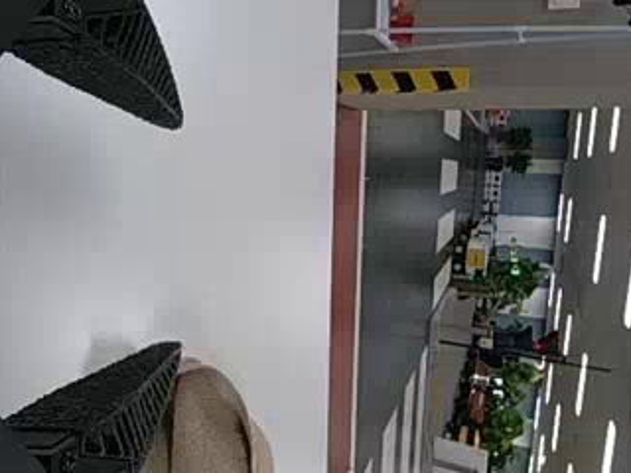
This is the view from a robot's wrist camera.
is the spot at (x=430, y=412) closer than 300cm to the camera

no

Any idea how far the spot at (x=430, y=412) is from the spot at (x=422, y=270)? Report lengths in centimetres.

293.0cm

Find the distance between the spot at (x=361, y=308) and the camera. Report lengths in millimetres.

3354mm

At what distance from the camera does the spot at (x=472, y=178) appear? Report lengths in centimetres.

1010.7cm

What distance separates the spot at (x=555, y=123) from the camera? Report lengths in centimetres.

1211.3cm

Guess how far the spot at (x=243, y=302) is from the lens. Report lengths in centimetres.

39.6cm

